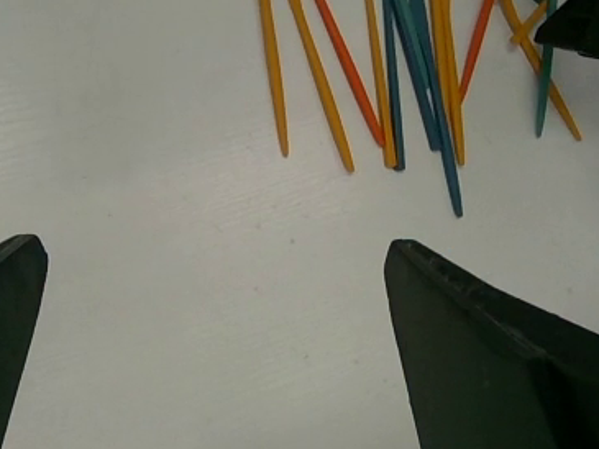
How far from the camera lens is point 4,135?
351 millimetres

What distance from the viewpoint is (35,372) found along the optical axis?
1.135 ft

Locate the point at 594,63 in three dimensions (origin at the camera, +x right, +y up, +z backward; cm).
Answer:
(24.8, 13.7, -55.4)

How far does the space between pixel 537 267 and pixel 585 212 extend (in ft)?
0.23

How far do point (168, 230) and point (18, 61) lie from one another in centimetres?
13.4

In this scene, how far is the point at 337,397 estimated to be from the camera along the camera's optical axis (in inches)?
16.54

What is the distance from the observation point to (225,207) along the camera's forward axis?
0.40 metres

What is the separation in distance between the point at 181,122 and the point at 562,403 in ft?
1.14

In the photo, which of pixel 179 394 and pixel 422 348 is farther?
pixel 179 394

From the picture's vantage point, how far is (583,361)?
0.264ft

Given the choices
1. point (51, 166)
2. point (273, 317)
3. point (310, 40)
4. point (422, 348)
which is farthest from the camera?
point (310, 40)

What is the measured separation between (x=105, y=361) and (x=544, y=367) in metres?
0.32

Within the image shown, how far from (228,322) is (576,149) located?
32.2cm

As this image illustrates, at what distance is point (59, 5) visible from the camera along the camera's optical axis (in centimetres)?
37.2

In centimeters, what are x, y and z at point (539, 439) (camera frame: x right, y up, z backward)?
(2.8, -2.5, -8.1)

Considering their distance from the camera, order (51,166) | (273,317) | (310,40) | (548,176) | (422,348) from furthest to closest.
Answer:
(548,176) > (310,40) > (273,317) > (51,166) > (422,348)

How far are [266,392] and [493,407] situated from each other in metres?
0.32

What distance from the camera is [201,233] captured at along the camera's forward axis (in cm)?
39.4

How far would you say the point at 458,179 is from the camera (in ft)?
1.57

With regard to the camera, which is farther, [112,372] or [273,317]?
[273,317]

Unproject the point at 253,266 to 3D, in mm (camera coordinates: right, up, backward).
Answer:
(-30, -26, -406)

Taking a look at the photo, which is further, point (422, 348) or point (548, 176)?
point (548, 176)

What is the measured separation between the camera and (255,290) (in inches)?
15.94
